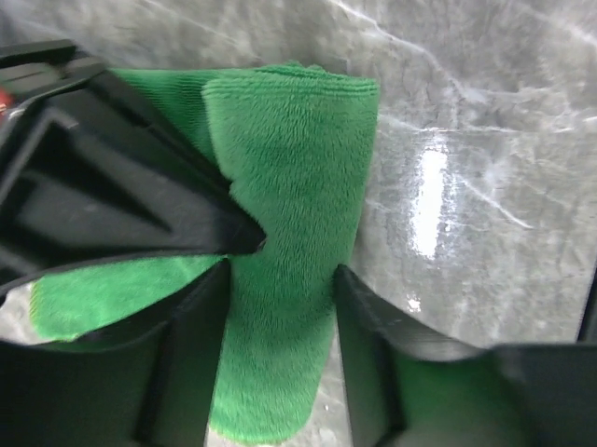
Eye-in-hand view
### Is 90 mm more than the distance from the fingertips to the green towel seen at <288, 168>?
Yes.

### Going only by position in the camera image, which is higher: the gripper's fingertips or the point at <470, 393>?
The gripper's fingertips.

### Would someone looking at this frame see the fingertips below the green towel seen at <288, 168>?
Yes.

